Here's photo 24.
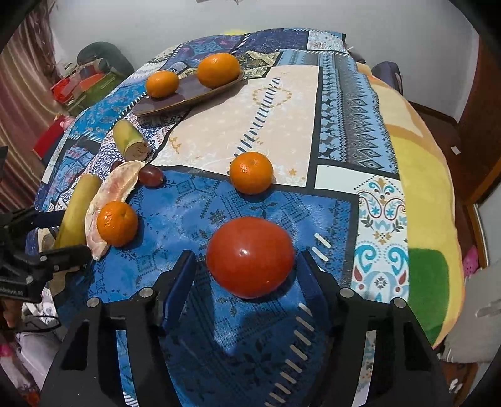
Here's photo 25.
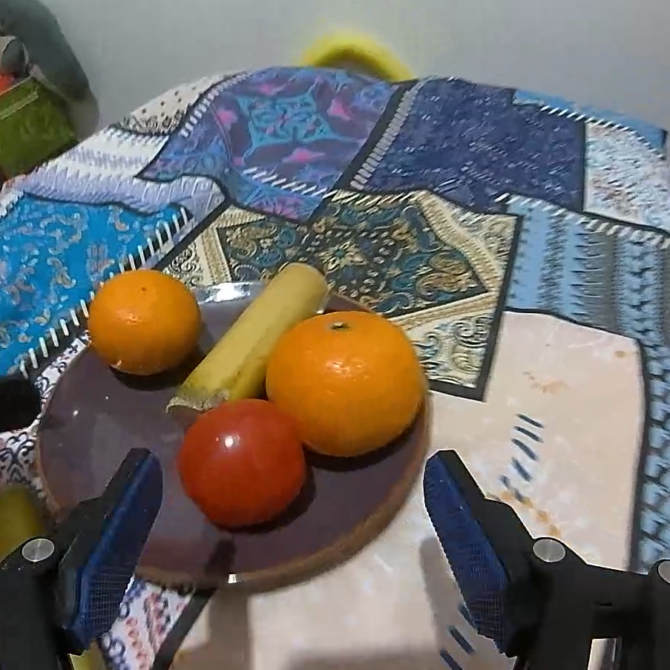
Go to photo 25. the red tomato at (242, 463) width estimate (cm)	4.7
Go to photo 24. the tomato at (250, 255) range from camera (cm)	9.2
